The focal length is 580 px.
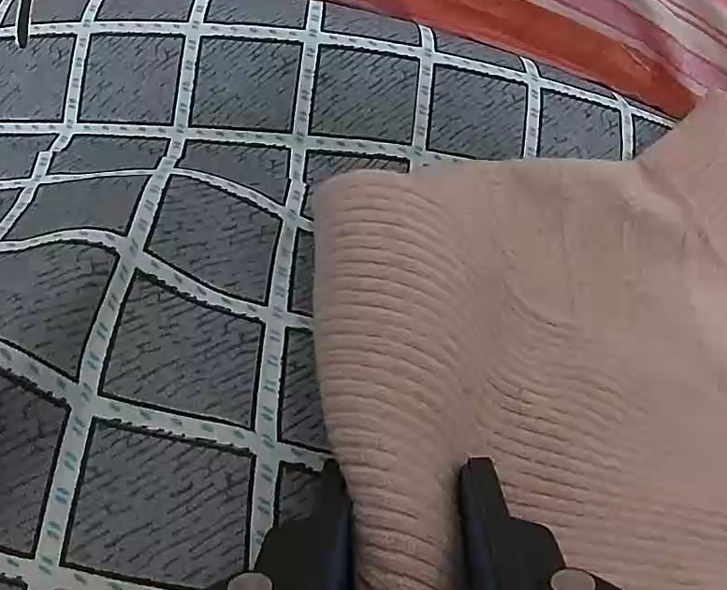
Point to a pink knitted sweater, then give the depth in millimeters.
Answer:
(693, 356), 157 millimeters

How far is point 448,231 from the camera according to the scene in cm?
13.8

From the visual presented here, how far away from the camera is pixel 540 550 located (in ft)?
0.269

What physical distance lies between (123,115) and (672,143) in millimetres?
203

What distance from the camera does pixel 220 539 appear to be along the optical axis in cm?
10.1

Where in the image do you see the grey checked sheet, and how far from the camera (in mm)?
[85,291], 123 mm

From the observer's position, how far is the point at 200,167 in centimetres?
17.2

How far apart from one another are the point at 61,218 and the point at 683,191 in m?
0.206

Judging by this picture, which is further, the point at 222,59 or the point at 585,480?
the point at 222,59

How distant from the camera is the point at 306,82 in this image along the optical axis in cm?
19.1

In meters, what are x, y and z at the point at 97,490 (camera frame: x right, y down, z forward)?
(-0.053, 0.038, 0.101)

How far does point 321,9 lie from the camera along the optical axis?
194 millimetres

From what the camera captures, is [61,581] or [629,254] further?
[629,254]

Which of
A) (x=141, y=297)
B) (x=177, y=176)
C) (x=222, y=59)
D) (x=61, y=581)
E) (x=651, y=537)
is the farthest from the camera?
(x=222, y=59)

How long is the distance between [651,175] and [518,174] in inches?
2.21

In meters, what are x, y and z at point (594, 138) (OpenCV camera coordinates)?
(0.088, -0.061, 0.203)

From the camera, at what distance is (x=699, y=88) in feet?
0.839

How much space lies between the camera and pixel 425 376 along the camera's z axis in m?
0.115

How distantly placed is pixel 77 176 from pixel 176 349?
0.069 m
